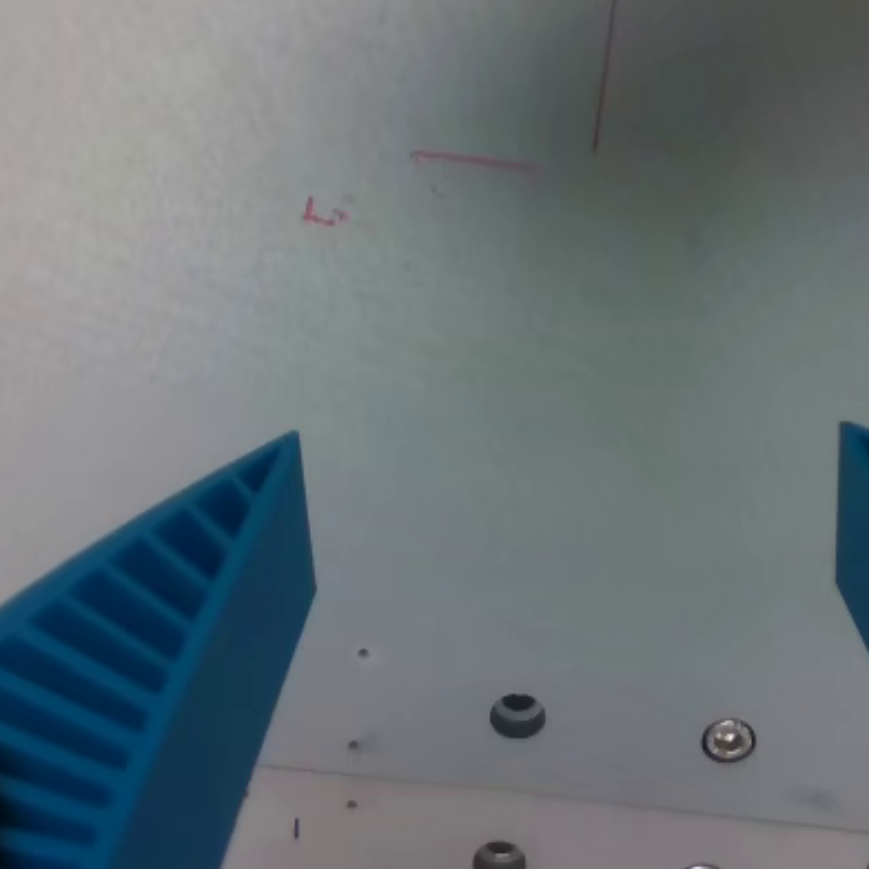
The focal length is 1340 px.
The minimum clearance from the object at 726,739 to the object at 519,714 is 5.3 centimetres.
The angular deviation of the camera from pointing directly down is 26°.
